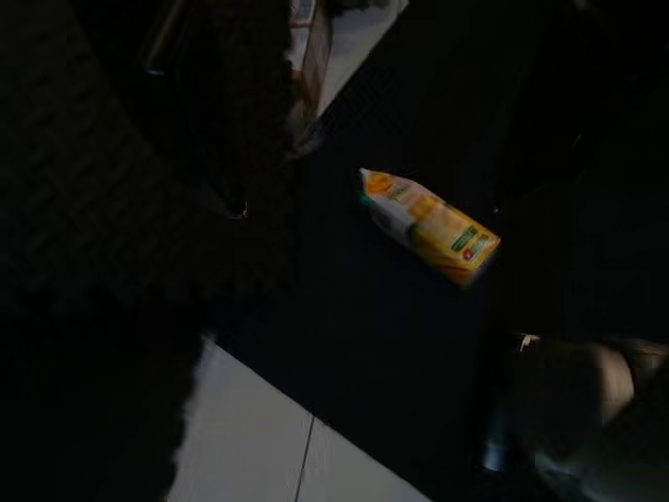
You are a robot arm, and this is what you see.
Question: At what distance from the camera does the spot at pixel x=471, y=259 appear? (in cm) Leave out the unit.
Answer: 56.1

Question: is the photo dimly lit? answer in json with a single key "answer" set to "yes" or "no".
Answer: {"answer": "yes"}

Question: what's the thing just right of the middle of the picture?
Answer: a yellow drink carton

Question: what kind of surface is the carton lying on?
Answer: a dark, flat surface

Question: Are the camera and the spot at pixel x=308, y=407 less than 29 cm apart?
Answer: no

Question: Estimate the camera's range to the spot at pixel x=186, y=373. (in cm) Leave out the unit.
Answer: 60.6

Question: Checking: how far is the yellow juice carton at x=431, y=224 from my camera right now? (in cm) Leave out the unit.
Answer: 58.1

